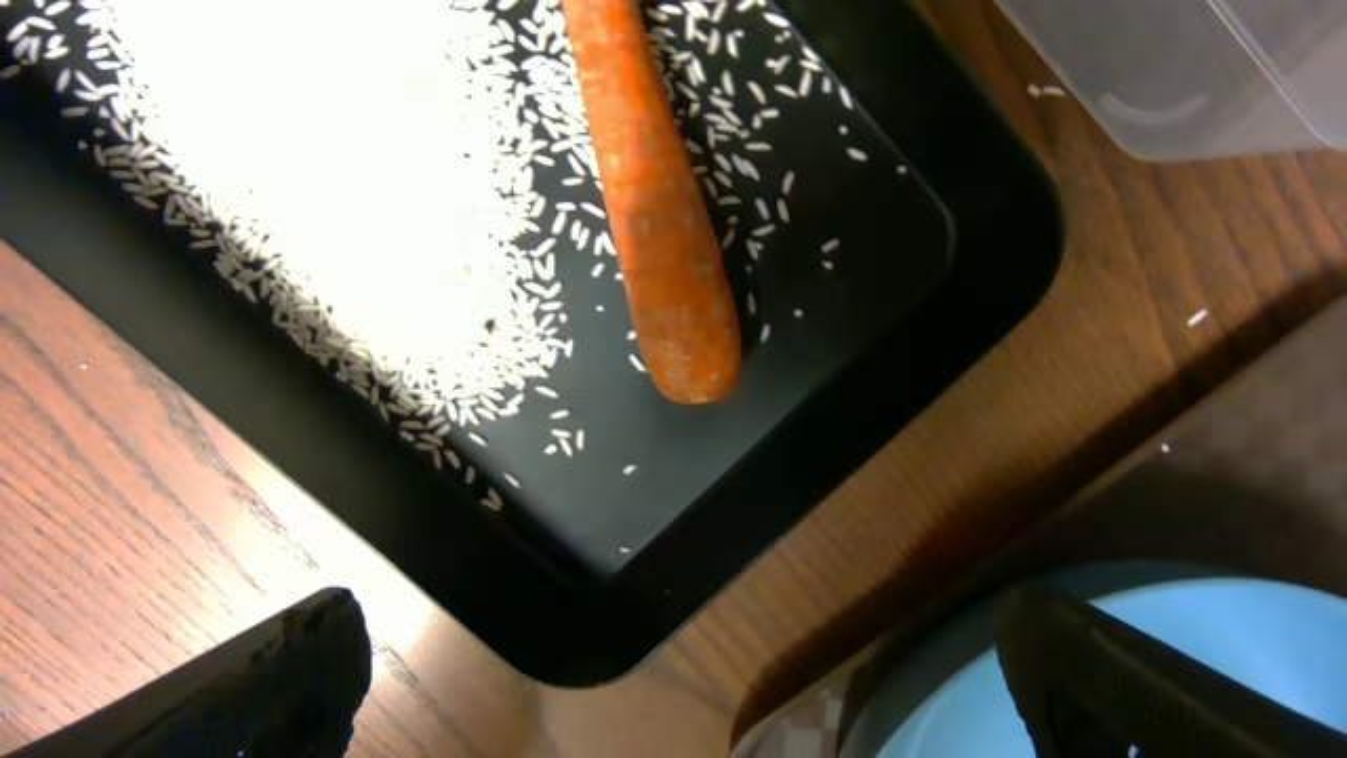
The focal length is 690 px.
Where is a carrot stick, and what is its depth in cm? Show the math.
Location: (680, 297)
Edge pixels: (607, 208), (696, 186)
Size in the image = sqrt((696 - 607)^2 + (208 - 186)^2) = 92 px
Actual size ≈ 2.4 cm
Depth = focal length * actual size / size in the image = 690 * 2.4 / 92 = 18.0 cm
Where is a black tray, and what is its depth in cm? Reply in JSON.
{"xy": [516, 586], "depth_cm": 20.7}
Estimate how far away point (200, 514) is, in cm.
21.4
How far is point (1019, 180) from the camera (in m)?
0.17
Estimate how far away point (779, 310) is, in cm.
20.6
